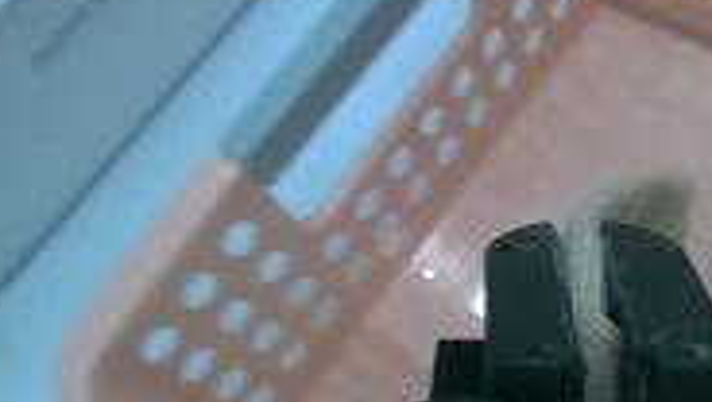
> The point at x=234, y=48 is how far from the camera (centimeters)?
33.4 centimeters
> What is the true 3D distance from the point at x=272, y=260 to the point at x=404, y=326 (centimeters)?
5.6 centimeters
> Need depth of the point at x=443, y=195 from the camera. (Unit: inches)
10.3 inches
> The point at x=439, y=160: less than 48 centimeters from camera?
Yep
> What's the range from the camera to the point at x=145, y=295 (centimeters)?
19.3 centimeters
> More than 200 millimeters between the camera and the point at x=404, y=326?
Yep
